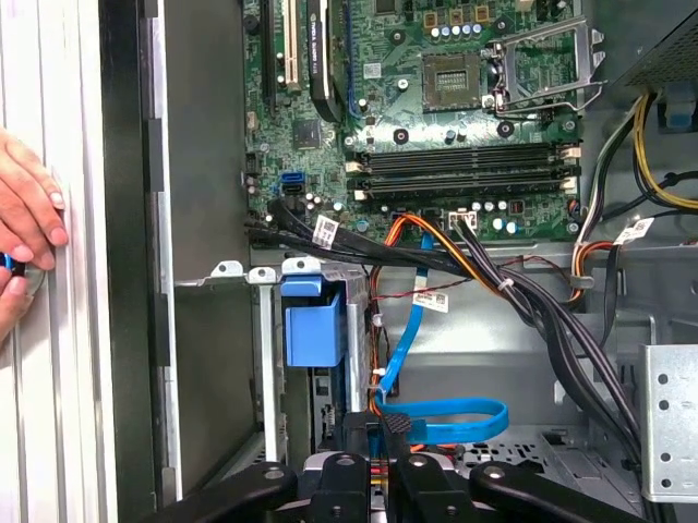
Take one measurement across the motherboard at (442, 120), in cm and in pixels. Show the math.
Physical span ≈ 24.5 cm
Edge pixels: (247, 120), (580, 120)
Span in the image = 580 − 247 = 333 px
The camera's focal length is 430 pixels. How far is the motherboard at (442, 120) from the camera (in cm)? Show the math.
Depth = focal length × physical span / span in the image = 430 × 24.5 / 333 = 31.6 cm
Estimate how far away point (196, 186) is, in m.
0.241
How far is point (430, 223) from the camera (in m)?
0.277
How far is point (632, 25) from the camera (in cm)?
24.3
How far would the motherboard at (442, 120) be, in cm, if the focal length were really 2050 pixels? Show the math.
Depth = focal length × physical span / span in the image = 2050 × 24.5 / 333 = 150.8 cm
